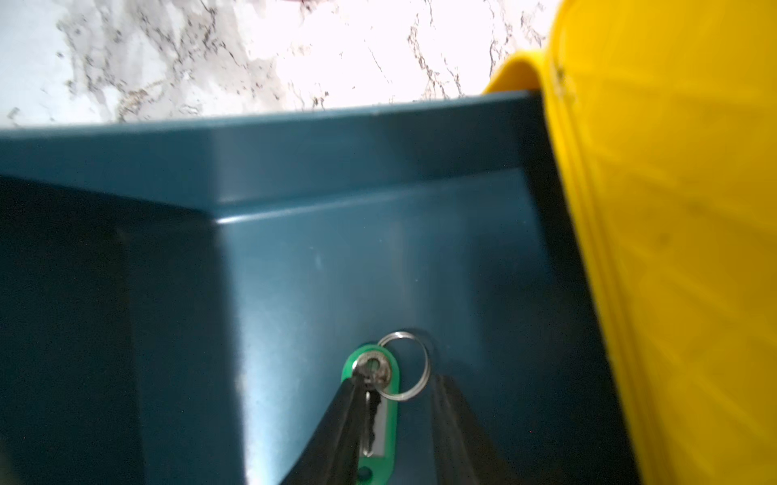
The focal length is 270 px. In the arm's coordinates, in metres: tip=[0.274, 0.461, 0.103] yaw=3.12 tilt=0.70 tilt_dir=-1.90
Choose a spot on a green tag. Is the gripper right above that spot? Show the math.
Green tag: pixel (376, 467)
Going straight down, the gripper lands at: (388, 390)
Error right in the picture: about -0.004 m
Error up in the picture: about -0.025 m
Picture right, in the arm's axes = (cos(yaw), sin(yaw)) = (cos(3.12), sin(3.12)) = (-1.000, 0.022)
Picture up, in the arm's axes = (-sin(yaw), cos(yaw)) = (-0.022, -1.000)
Move = error right * picture right + error up * picture up = -0.004 * (-1.000, 0.022) + (-0.025) * (-0.022, -1.000) = (0.005, 0.025) m
New position = tip + move = (0.274, 0.461) + (0.005, 0.025) = (0.279, 0.486) m
Distance to move = sqrt(0.005^2 + 0.025^2) = 0.025 m
Lined up (within 0.02 m)? 0.025 >= 0.02, so no
